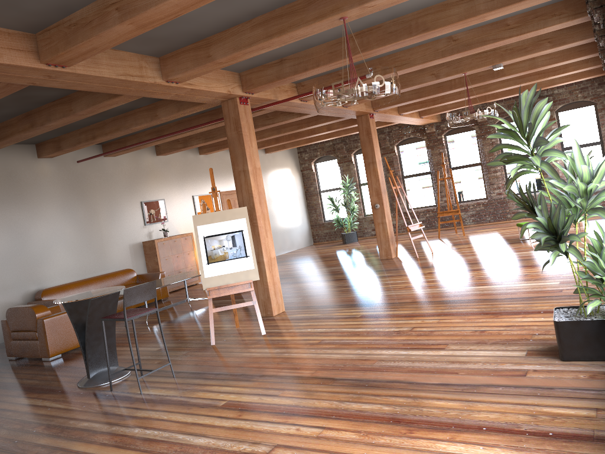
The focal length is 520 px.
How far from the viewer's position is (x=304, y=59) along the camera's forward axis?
6.63 meters

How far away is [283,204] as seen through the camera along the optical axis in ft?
54.0

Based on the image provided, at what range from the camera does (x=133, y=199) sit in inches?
455

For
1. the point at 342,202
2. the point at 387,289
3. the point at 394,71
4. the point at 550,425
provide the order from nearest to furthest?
the point at 550,425 → the point at 394,71 → the point at 387,289 → the point at 342,202

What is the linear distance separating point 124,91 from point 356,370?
3.97 meters

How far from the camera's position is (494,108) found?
823 centimetres

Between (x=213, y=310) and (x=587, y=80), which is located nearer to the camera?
(x=213, y=310)

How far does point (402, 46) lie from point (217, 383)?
426cm

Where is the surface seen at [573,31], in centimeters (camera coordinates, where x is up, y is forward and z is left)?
(249, 760, -394)

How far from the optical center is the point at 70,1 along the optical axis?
4163 millimetres

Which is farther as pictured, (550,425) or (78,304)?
(78,304)

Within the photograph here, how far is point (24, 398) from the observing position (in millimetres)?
5361

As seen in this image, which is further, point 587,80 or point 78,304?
point 587,80

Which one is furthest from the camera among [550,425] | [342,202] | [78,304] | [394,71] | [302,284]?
[342,202]

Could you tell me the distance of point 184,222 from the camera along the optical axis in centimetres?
1275

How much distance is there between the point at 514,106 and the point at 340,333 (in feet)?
10.3

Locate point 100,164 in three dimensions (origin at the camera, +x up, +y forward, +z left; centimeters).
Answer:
(80, 1096, 422)

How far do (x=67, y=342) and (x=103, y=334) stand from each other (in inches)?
93.5

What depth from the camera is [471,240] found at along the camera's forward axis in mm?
11833

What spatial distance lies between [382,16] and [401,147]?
10.3 m

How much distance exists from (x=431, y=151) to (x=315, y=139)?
3.40m

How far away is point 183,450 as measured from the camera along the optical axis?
3.51 meters

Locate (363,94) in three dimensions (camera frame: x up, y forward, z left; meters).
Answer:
(0.93, 4.47, -0.52)
